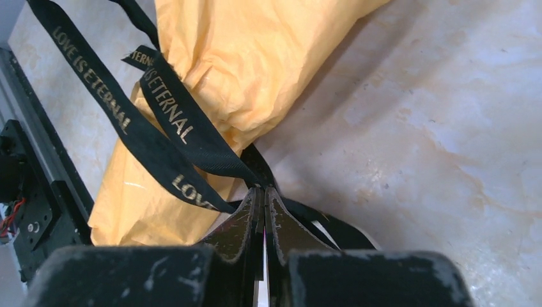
distance from camera to pixel x=173, y=93 = 7 inches
distance from camera to pixel x=527, y=263 = 5 inches
sensor-to-pixel x=399, y=68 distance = 7 inches
camera proximity pixel x=54, y=222 vs pixel x=264, y=99 = pixel x=264, y=99
pixel x=363, y=43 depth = 7 inches
Distance (pixel x=527, y=263, pixel x=173, y=93) = 8 inches
est. distance pixel x=54, y=222 to pixel x=399, y=68 = 16 inches
